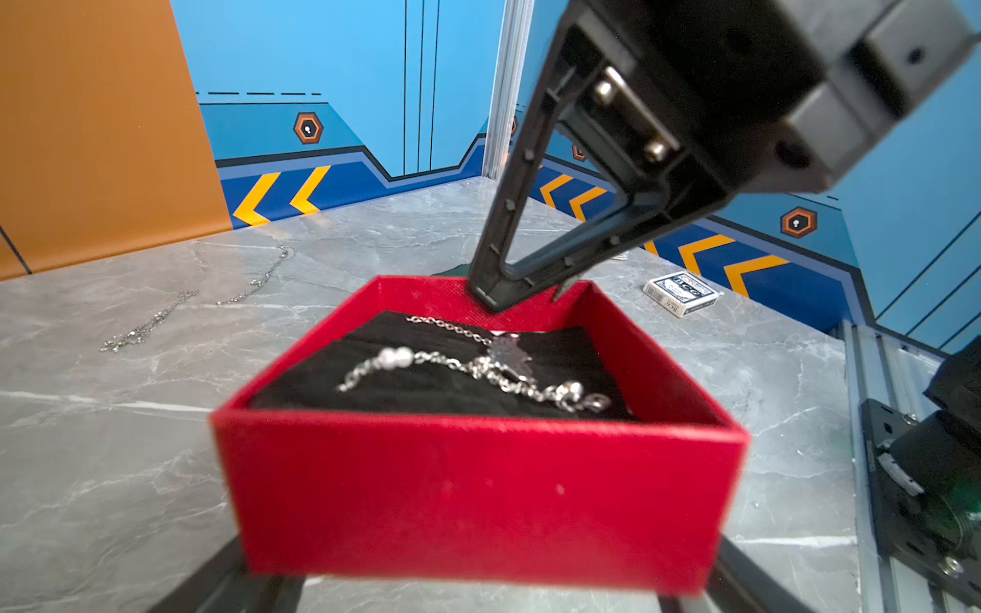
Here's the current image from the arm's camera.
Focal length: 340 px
1. Say how far the tool tip is from the red jewelry box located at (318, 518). (Unit: centimeters) Leave out the unit.
5.0
